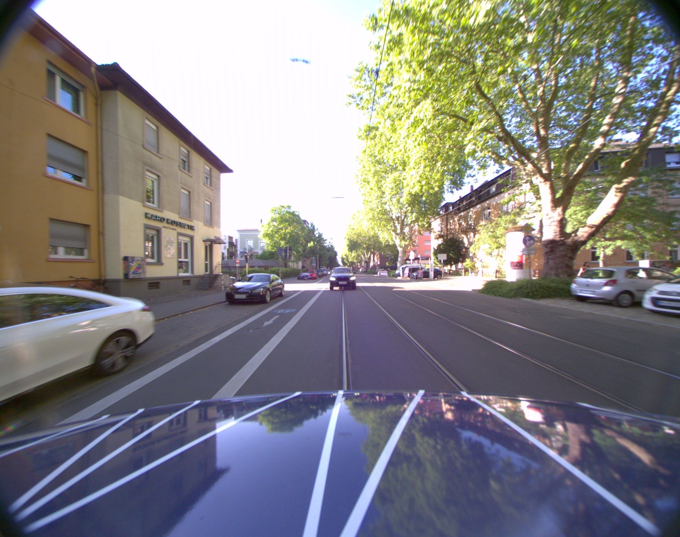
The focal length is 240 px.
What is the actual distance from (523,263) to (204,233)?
21970 millimetres

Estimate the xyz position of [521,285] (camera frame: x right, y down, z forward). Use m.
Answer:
(9.07, 0.74, 12.00)

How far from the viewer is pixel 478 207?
39431 mm

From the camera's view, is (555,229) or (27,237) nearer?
(27,237)

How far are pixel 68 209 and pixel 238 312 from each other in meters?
7.81

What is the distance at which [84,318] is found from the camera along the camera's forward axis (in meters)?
3.42

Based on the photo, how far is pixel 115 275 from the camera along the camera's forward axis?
35.1ft

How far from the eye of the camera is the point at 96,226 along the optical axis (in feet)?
34.4

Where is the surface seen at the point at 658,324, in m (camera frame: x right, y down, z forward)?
(9.07, 1.52, 6.84)

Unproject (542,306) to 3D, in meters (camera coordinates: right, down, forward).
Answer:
(8.51, 1.48, 10.09)

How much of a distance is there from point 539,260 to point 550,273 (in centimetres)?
2104

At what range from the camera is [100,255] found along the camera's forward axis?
1052 cm

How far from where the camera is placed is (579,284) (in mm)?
9873

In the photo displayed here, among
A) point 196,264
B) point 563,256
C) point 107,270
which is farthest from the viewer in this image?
point 196,264

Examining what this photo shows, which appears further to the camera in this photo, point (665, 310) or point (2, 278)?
point (2, 278)

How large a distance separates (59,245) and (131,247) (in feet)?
7.51

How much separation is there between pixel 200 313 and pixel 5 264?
5825mm

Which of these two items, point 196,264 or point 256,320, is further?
point 196,264

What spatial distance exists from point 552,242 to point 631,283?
3.64m

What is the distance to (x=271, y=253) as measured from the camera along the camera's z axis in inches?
1721

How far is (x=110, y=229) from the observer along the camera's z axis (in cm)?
1069

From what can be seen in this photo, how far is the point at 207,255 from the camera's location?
18.2m

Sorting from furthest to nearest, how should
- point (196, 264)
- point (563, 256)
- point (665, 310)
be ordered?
point (196, 264) > point (563, 256) > point (665, 310)
